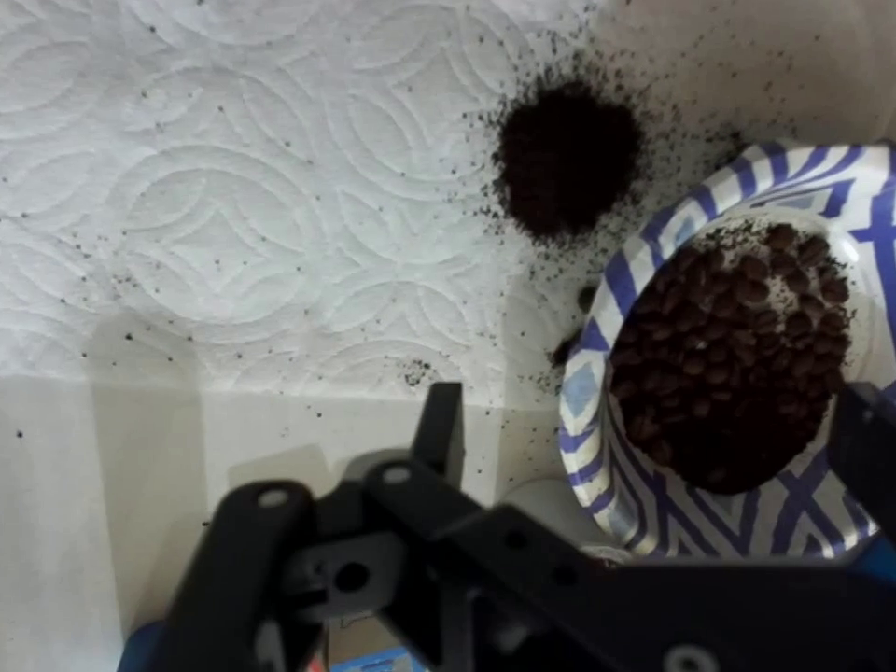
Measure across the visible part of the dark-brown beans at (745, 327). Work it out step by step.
Physical size ~ 9.2 cm
Endpoints: (674, 473), (794, 229)
Size in the image = sqrt((794 - 674)**2 + (473 - 229)**2) = 272 px
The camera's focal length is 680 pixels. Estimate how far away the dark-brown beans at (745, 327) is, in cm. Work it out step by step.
Depth = focal length * physical size / size in the image = 680 * 9.2 / 272 = 23.0 cm
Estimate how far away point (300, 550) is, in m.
0.099
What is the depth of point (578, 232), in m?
0.212
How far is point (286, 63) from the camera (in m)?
0.175
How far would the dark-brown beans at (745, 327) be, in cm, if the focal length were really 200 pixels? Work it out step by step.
Depth = focal length * physical size / size in the image = 200 * 9.2 / 272 = 6.8 cm
